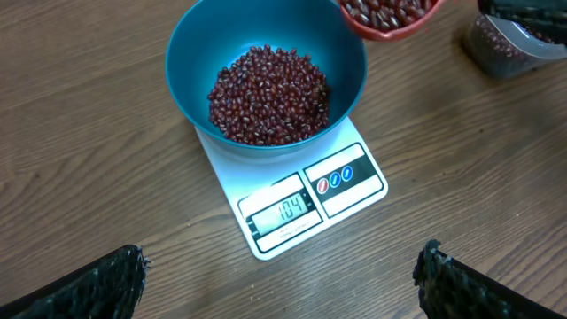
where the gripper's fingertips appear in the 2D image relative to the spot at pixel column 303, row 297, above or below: above
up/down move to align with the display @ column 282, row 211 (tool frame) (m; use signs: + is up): -0.098
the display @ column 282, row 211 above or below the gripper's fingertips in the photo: above
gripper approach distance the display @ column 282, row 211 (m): 0.163
